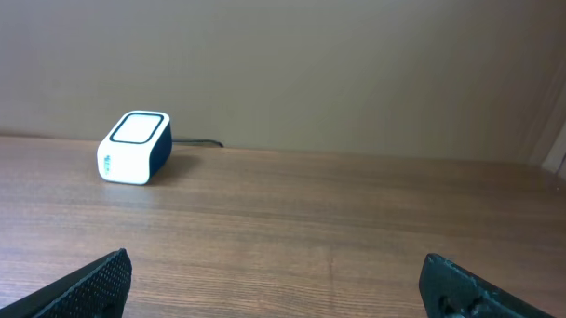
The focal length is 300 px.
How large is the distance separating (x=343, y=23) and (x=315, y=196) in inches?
11.98

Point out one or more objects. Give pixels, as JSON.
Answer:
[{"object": "thin black cable", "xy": [207, 141]}]

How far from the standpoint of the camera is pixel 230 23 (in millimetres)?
528

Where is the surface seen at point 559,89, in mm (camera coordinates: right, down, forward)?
(516, -130, 571)

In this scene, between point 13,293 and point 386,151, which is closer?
point 13,293

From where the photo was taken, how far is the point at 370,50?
546mm

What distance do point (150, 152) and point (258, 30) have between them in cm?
28.1

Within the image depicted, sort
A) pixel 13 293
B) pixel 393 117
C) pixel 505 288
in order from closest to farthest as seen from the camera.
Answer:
pixel 13 293, pixel 505 288, pixel 393 117

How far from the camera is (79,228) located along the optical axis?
1.257 feet

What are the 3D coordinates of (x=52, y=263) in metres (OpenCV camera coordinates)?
(-0.257, 0.117, 0.328)

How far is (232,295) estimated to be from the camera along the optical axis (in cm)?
30.6

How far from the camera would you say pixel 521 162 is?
0.640 metres

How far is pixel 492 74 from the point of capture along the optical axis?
0.561 m

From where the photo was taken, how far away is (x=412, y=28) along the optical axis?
20.78 inches

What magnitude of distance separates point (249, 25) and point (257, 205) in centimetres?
31.4

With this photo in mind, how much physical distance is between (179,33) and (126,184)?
281mm

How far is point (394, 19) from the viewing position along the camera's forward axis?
0.521 metres

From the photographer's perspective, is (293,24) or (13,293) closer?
(13,293)
